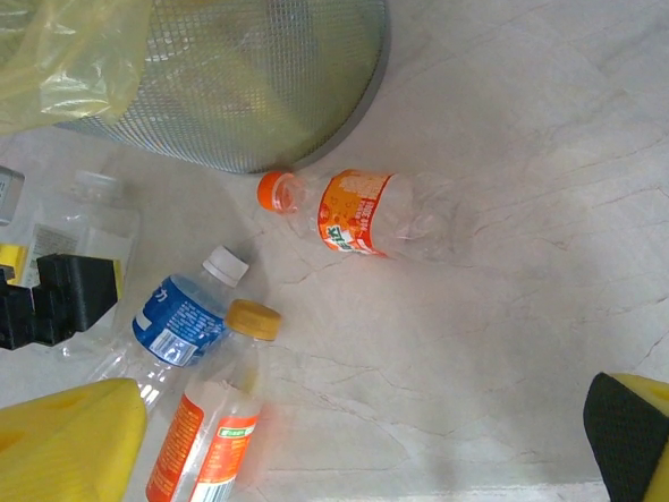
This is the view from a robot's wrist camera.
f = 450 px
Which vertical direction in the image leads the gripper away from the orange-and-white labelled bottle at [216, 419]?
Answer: up
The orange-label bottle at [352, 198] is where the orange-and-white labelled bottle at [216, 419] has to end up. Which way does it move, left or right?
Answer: right
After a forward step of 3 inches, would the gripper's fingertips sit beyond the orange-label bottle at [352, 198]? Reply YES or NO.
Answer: NO
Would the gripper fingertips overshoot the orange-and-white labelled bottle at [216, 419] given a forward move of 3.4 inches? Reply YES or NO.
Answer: NO
